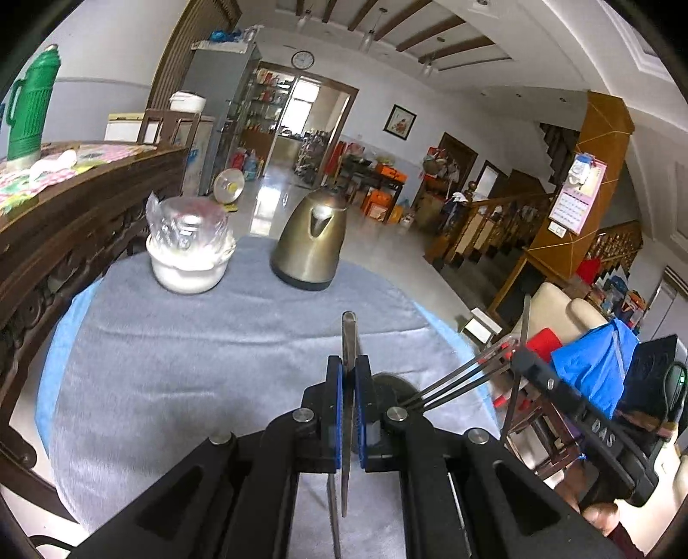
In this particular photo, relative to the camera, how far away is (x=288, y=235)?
1.878 ft

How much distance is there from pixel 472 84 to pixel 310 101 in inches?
110.30

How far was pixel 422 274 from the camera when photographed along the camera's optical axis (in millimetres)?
2983

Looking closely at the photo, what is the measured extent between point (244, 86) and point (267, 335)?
326.2 cm

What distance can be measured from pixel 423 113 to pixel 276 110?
2.678 meters

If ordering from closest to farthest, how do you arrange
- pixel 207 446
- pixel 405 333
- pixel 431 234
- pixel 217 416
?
pixel 207 446, pixel 217 416, pixel 405 333, pixel 431 234

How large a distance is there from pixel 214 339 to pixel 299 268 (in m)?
0.260

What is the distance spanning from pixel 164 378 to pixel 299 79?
16.027 ft

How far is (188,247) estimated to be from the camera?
387 mm

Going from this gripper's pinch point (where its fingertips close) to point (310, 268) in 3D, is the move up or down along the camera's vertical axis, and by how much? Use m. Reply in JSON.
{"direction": "up", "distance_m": 0.095}

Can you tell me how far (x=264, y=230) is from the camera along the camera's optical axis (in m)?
2.345

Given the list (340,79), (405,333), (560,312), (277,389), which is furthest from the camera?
(340,79)

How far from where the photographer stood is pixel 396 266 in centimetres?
284.2

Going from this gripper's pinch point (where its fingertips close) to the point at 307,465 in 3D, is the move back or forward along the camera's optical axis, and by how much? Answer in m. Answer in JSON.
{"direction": "back", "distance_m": 0.067}

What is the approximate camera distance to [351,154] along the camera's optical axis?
405.7 cm

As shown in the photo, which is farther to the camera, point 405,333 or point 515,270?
point 515,270

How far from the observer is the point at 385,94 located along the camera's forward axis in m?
3.685

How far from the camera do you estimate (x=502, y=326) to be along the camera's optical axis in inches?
82.19

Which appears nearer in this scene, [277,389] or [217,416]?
[217,416]

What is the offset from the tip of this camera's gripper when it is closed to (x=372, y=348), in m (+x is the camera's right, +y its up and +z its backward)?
(0.060, -0.072, -0.395)

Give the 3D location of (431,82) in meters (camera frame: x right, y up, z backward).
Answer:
(1.606, 3.835, -3.427)

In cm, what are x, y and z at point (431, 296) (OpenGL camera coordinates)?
(88.4, -1.3, -253.4)

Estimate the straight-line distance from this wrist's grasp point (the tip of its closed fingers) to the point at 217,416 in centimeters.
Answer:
25.5

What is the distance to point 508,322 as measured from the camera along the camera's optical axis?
2093mm

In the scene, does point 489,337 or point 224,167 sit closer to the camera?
point 489,337

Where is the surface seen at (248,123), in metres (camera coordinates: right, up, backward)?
(-1.589, 2.889, -3.557)

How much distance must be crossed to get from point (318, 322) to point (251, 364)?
184 mm
